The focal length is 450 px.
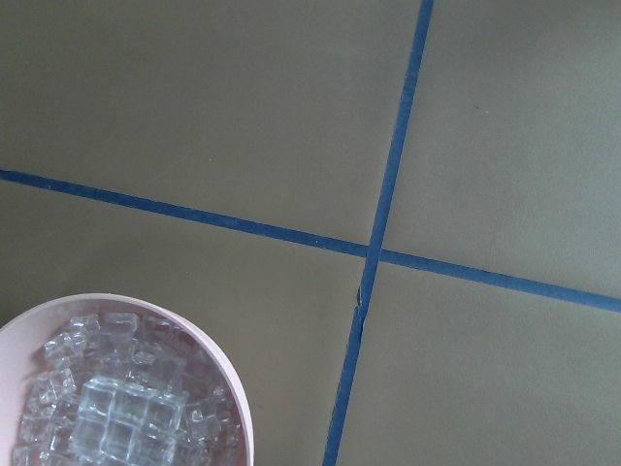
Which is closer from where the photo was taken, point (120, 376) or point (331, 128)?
point (120, 376)

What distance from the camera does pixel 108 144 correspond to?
0.396m

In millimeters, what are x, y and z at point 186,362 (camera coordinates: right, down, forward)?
(-89, 93, 320)

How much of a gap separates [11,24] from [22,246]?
0.209 meters

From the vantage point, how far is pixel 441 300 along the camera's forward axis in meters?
0.357

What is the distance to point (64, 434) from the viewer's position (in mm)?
323

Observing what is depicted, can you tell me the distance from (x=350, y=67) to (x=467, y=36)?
10.0 cm

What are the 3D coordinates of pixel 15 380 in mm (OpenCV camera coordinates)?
(-214, 107, 323)

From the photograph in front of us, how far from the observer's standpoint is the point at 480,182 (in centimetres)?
36.3

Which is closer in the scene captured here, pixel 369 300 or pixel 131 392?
pixel 131 392

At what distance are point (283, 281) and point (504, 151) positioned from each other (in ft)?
0.681

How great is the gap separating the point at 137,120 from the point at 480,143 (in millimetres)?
294

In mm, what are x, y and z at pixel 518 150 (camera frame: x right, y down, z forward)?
(167, -65, 362)

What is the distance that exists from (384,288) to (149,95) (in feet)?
0.865

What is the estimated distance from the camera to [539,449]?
34.0 cm

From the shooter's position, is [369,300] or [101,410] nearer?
[101,410]

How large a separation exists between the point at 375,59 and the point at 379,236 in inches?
5.93

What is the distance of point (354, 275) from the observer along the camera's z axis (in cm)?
36.5

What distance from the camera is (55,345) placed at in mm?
326

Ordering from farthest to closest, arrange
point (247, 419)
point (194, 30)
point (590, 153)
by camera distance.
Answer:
point (194, 30) > point (590, 153) > point (247, 419)

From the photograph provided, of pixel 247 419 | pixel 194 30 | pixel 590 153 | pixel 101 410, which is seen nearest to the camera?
pixel 247 419

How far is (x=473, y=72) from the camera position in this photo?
0.372 meters

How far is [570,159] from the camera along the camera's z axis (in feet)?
1.174
